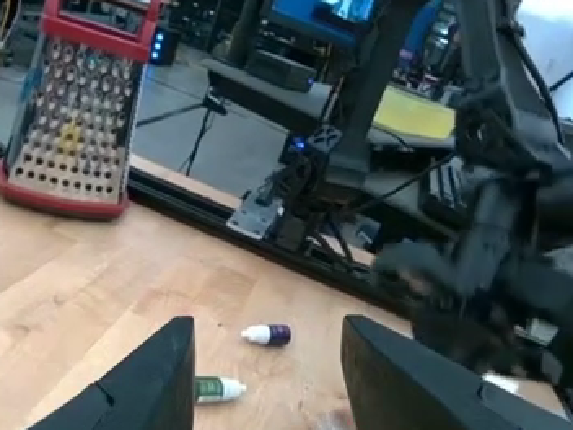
Prompt: Compute the depth of pixel <70, 302> in camera coordinates.
Response: That's 44.4 cm.

Prompt: Report the depth value at pixel <261, 230>.
Response: Estimated at 70.3 cm.

Prompt: Looking at this photo, what's the depth of pixel <249, 166>?
Response: Estimated at 373.5 cm.

Prompt: I want to know how far pixel <494, 227> is from the camera.
Response: About 41.4 cm.

Prompt: Has pixel <505, 204> got more than 20 cm of space between it and the camera? Write 1 for yes and 0 for no.
Response: 1

Prompt: Compute the depth of pixel <284, 0> in camera coordinates.
Response: Close to 104.7 cm.

Prompt: please estimate depth for pixel <490, 96>
Response: Close to 45.2 cm.

Prompt: Give an estimate of the distance between pixel <505, 204> and pixel <249, 166>.
Response: Straight line: 335.4 cm.

